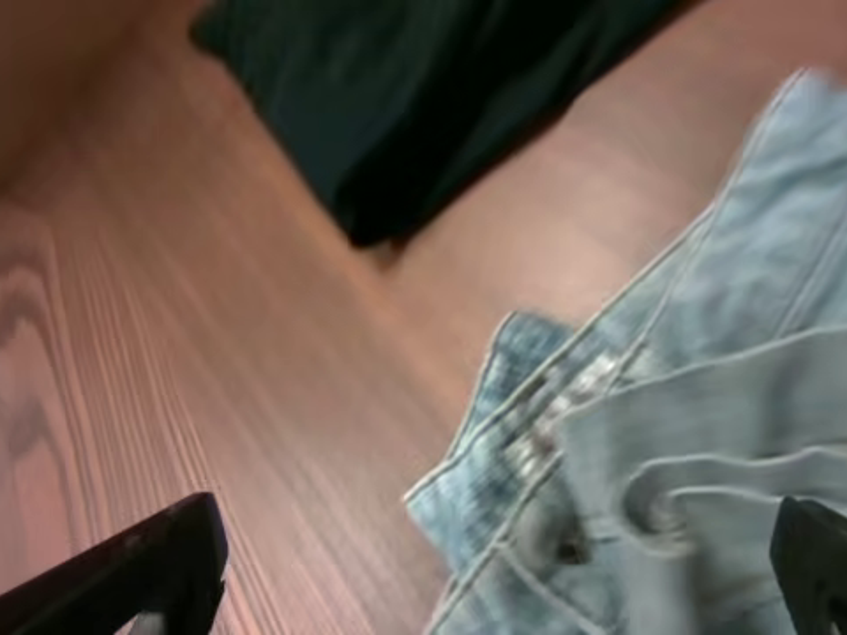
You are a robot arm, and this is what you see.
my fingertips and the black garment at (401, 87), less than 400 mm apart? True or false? True.
